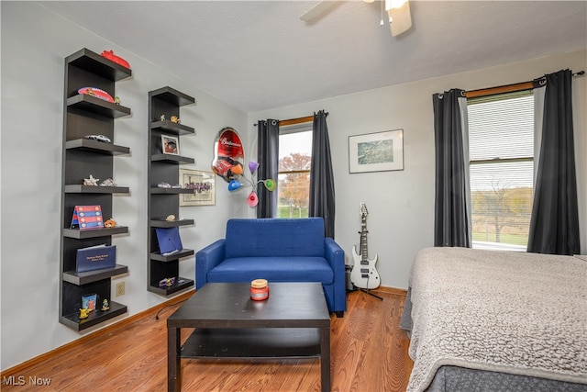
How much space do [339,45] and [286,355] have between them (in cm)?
231

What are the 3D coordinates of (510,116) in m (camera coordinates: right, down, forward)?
(2.15, -0.79, 2.46)

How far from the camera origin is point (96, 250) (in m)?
1.75

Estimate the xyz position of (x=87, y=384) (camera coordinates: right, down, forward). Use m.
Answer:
(-1.17, 1.06, 1.41)

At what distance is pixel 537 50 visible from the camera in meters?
2.21

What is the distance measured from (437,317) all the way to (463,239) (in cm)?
197

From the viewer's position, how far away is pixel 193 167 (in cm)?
286

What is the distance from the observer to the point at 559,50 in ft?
7.23

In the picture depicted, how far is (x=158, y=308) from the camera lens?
7.88 ft

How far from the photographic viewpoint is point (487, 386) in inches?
27.0

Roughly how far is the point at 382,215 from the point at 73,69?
3089mm

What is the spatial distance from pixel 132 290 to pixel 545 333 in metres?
2.65

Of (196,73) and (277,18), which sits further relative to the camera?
(196,73)

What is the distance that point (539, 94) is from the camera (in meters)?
2.27

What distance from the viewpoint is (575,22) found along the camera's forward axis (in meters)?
1.84

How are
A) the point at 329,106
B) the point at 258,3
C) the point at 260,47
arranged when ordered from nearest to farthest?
the point at 258,3
the point at 260,47
the point at 329,106

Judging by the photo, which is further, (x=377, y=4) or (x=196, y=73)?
(x=196, y=73)

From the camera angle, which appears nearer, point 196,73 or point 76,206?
point 76,206

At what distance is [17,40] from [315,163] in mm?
2645

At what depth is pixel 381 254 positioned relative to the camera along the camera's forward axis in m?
2.94

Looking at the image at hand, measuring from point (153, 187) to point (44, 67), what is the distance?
1.08 metres

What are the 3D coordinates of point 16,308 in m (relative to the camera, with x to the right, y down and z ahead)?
(-1.71, 0.69, 1.54)

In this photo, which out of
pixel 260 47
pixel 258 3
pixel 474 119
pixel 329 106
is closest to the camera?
pixel 258 3
